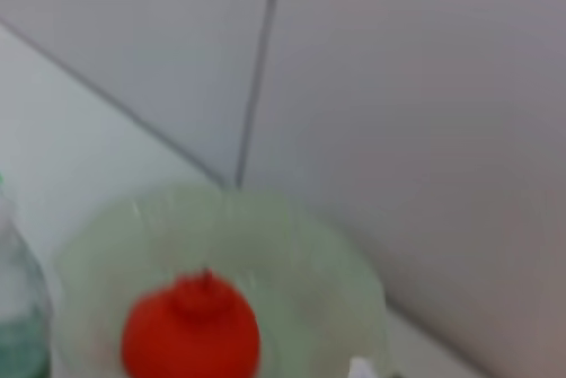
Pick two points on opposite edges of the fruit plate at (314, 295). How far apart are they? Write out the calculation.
True size ≈ 20.2 cm
Edges: (61, 308), (384, 330)
Size in the image = √((384 - 61)² + (330 - 308)²) = 324 px
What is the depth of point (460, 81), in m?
0.418
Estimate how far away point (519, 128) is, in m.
0.403
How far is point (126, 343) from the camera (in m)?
0.416
